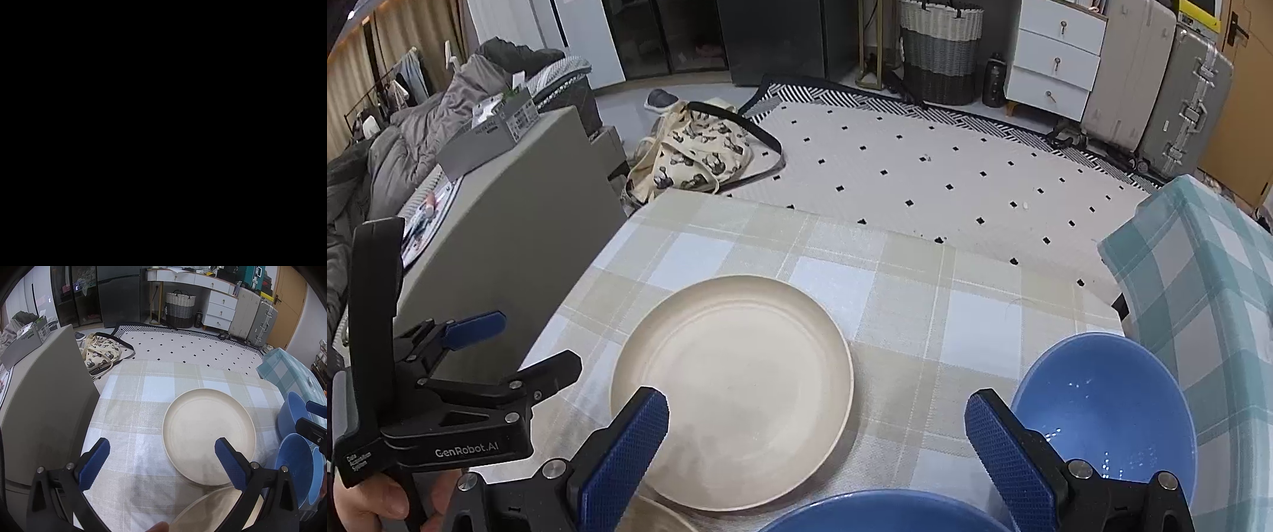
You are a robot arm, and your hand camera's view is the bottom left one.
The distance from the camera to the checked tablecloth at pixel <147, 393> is 11.1 in.
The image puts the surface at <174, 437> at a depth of 8.9 in.
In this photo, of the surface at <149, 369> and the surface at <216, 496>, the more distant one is the surface at <149, 369>.
